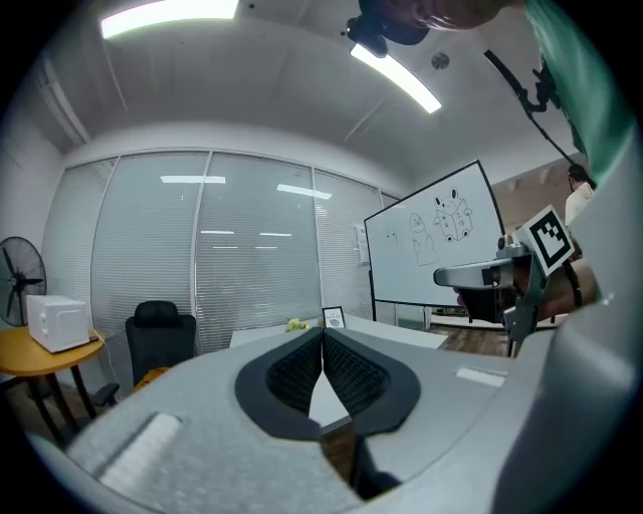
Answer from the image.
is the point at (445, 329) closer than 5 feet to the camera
No.
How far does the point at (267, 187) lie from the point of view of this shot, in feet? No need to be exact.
5 feet.
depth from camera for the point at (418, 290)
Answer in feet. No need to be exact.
4 feet.
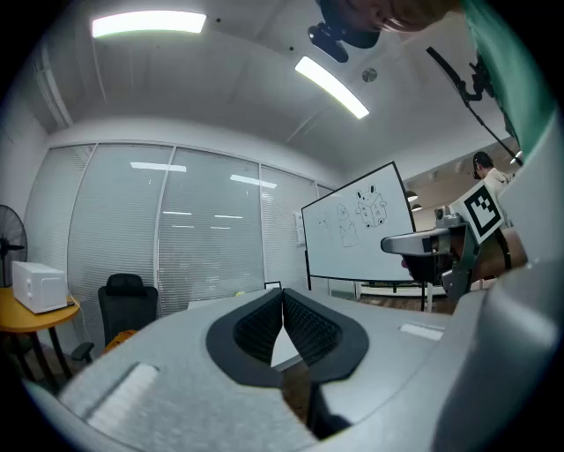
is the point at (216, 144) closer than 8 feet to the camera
Yes.
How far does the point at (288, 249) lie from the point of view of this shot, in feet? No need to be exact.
6 feet.
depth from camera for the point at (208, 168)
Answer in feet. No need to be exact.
5 feet.
